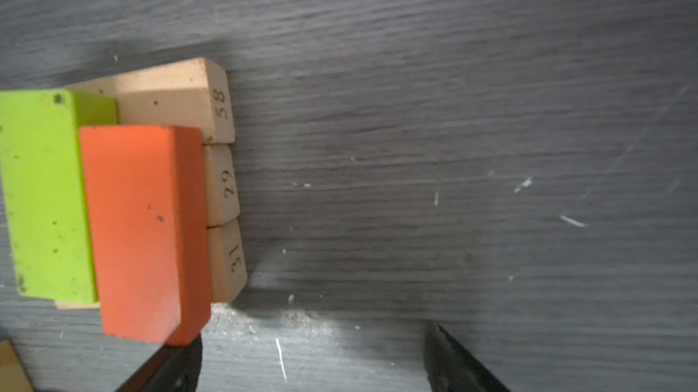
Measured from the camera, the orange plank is 7.6 centimetres away.
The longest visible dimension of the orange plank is 5.8 centimetres.
